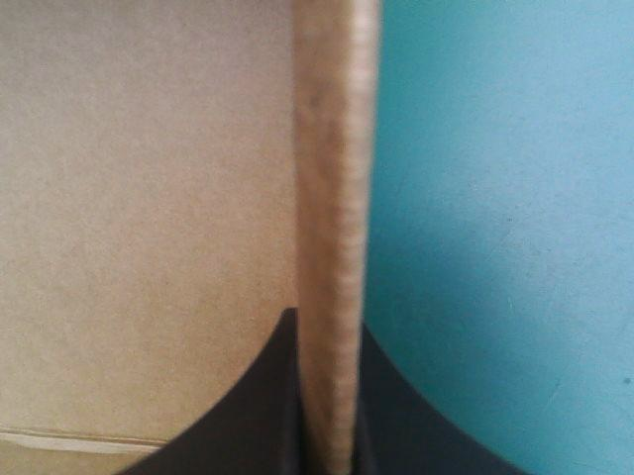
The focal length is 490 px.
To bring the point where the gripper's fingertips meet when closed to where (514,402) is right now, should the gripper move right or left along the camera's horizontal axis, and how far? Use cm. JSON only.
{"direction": "right", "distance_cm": 12.3}

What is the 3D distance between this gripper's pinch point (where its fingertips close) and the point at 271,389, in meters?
0.042

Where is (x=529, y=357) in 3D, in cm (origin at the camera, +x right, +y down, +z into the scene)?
(13.4, 9.0, 31.1)

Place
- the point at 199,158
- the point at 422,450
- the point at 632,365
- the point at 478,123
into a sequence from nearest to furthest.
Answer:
the point at 422,450, the point at 199,158, the point at 632,365, the point at 478,123

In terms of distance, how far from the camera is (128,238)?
0.156 metres

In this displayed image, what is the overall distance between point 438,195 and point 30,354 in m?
0.270

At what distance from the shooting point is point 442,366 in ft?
1.078

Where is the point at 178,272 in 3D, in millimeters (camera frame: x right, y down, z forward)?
(-43, 18, 155)

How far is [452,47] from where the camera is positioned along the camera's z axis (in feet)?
1.224

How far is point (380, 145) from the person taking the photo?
0.378 m

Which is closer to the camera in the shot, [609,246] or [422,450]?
[422,450]

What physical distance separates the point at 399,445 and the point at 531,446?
285mm

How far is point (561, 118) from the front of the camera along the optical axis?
33.4 cm

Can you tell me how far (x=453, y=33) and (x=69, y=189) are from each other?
0.314 meters

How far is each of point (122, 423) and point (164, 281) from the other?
55 millimetres

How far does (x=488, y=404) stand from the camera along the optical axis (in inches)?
12.35

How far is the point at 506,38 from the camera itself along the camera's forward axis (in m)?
0.359

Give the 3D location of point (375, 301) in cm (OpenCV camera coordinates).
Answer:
(4.3, 6.3, 35.4)

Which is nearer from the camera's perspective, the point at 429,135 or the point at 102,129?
the point at 102,129

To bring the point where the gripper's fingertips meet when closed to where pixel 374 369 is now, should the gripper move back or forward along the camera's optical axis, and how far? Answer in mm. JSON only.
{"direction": "back", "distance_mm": 32}

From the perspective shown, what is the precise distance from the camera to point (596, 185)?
0.317 metres

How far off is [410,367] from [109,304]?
0.232 meters

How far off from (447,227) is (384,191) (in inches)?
2.11

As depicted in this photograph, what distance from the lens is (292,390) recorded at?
0.082m

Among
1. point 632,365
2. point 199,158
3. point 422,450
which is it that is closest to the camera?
point 422,450

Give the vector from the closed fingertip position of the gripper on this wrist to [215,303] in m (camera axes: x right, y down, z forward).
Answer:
(-0.033, -0.004, 0.033)

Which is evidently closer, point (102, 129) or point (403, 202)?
point (102, 129)
